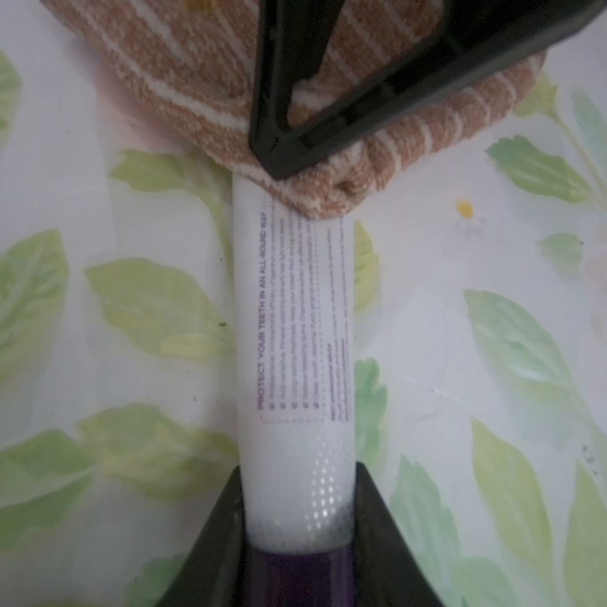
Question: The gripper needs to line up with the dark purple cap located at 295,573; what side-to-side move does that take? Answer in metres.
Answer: 0.002m left.

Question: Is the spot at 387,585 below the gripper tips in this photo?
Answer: Yes.

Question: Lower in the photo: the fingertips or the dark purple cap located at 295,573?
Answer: The dark purple cap located at 295,573.

